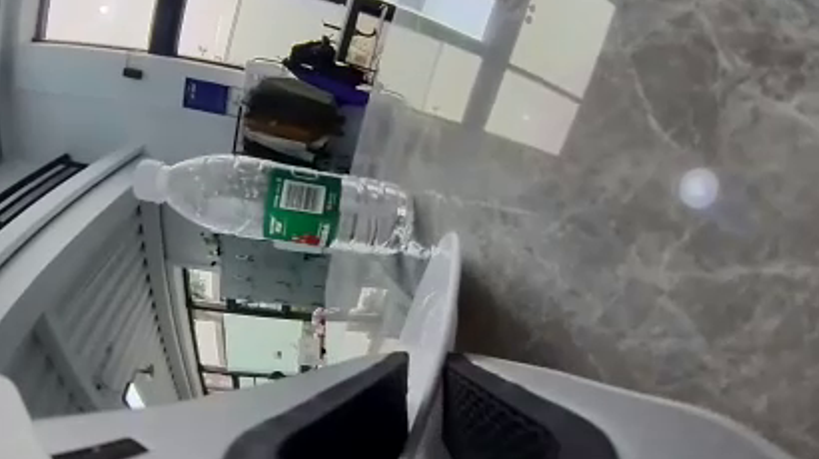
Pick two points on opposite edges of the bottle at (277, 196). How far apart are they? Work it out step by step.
Actual size ≈ 6.3 cm
Endpoints: (270, 239), (283, 166)
Apparent size = √((283 − 270)² + (239 − 166)²) = 74 px
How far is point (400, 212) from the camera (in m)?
0.281
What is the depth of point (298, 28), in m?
2.946
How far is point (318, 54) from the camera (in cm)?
263.3
